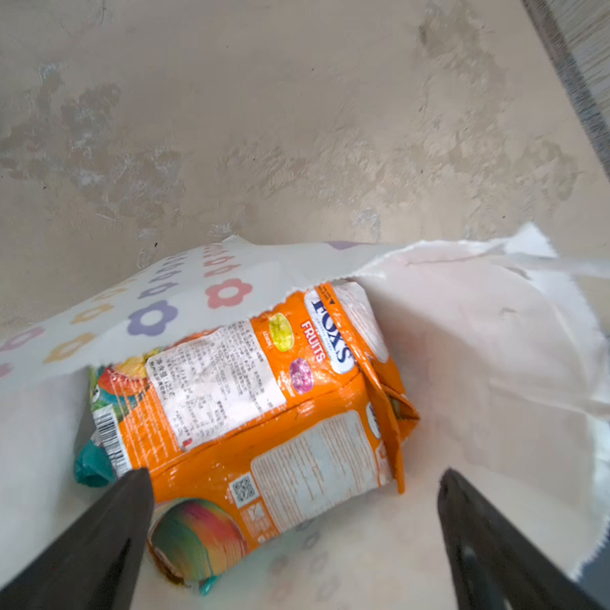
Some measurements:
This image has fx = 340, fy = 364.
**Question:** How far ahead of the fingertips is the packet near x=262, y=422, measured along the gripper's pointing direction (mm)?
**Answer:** 64 mm.

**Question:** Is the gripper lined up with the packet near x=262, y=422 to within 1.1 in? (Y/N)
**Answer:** N.

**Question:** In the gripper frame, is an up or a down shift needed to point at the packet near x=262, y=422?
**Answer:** Down.

